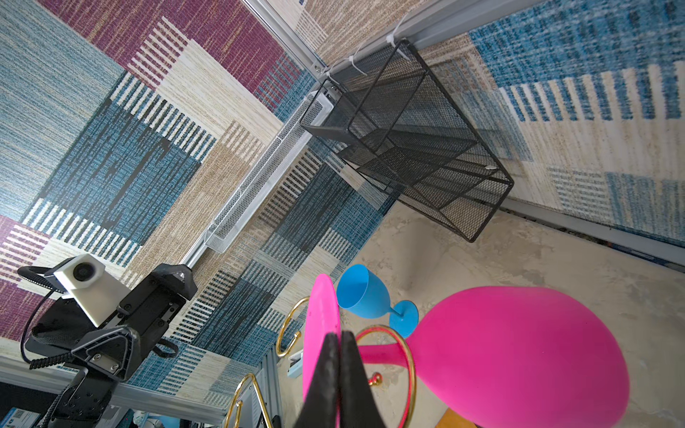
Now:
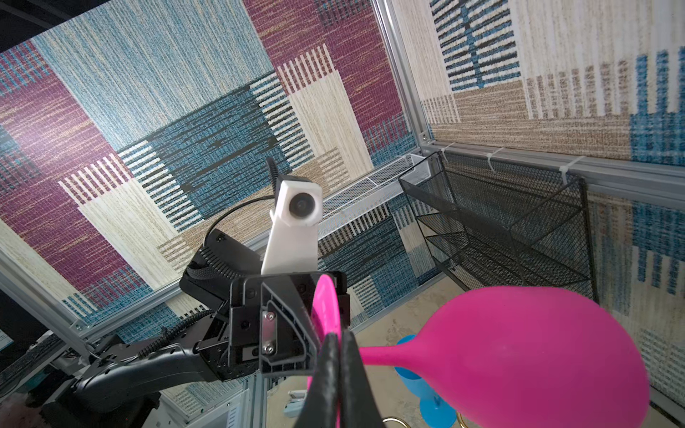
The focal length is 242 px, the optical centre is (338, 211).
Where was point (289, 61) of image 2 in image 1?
[135, 53]
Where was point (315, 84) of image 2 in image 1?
[177, 65]
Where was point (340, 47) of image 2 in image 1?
[182, 13]
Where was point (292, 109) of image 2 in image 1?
[167, 102]
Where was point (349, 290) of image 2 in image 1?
[315, 250]
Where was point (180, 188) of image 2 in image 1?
[102, 228]
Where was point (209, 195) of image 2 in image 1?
[133, 222]
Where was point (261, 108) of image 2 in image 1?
[135, 115]
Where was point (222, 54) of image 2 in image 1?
[62, 78]
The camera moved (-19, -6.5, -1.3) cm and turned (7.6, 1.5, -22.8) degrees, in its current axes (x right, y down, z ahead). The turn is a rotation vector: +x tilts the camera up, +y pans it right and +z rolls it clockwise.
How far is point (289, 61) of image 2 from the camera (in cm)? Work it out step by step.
Match in image 1: (135, 53)
Lens distortion: small, but non-square pixels can throw off triangulation
Estimated depth ≈ 57.1 cm
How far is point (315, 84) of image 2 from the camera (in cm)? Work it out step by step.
Match in image 1: (177, 65)
Lens distortion: small, but non-square pixels can throw off triangulation
Estimated depth ≈ 59.9 cm
